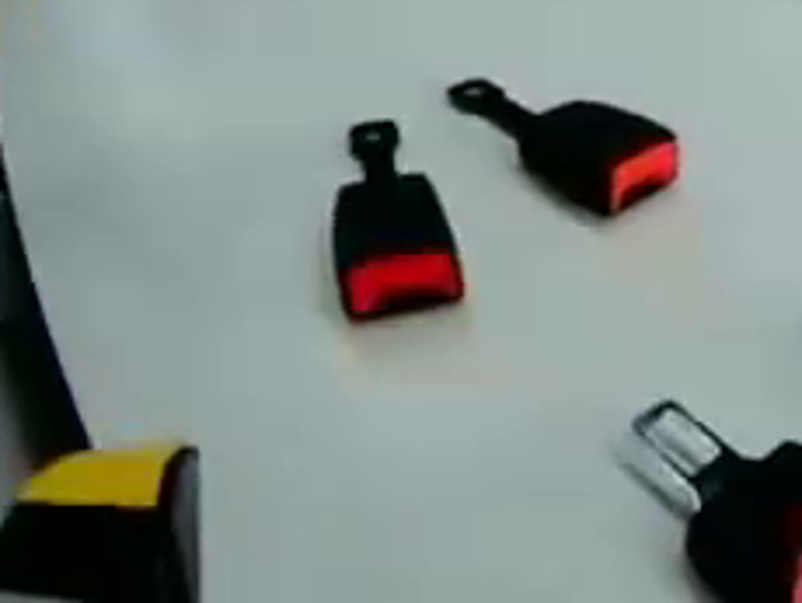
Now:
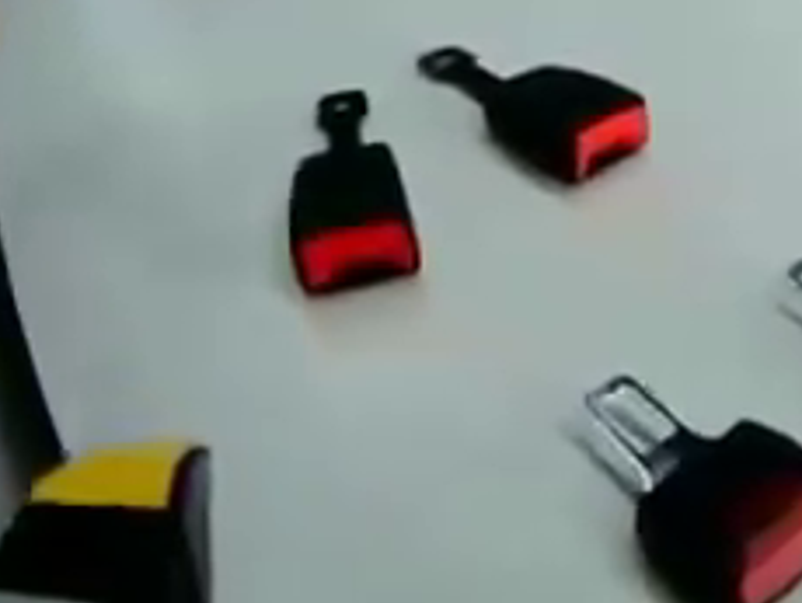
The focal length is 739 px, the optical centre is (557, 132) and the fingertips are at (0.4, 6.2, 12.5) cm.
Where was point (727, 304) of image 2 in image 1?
[758, 332]
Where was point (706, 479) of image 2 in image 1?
[749, 498]
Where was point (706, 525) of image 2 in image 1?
[757, 541]
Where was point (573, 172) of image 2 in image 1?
[608, 205]
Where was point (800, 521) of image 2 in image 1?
out of view
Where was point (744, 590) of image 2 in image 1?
[794, 600]
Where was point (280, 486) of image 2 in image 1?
[326, 508]
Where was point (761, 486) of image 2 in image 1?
out of view
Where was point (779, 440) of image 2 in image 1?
out of view
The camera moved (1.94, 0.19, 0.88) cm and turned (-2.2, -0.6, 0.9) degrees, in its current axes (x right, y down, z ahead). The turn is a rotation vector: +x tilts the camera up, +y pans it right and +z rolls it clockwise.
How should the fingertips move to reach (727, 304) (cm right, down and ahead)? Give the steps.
In image 1: (758, 332)
Lens distortion: too large to triangulate
Estimated depth: about 27.2 cm
Right of the camera: about 6.5 cm
Down from the camera: about 6.6 cm
Offset = (right, down, depth) - fingertips = (6.5, 6.6, 27.2) - (0.4, 6.2, 12.5) = (6.1, 0.4, 14.7) cm
Between the fingers? no
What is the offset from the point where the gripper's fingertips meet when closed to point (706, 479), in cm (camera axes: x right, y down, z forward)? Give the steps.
In image 1: (749, 498)
Lens distortion: too large to triangulate
Estimated depth: about 18.4 cm
Right of the camera: about 4.1 cm
Down from the camera: about 9.5 cm
Offset = (right, down, depth) - fingertips = (4.1, 9.5, 18.4) - (0.4, 6.2, 12.5) = (3.7, 3.3, 5.9) cm
Between the fingers? no
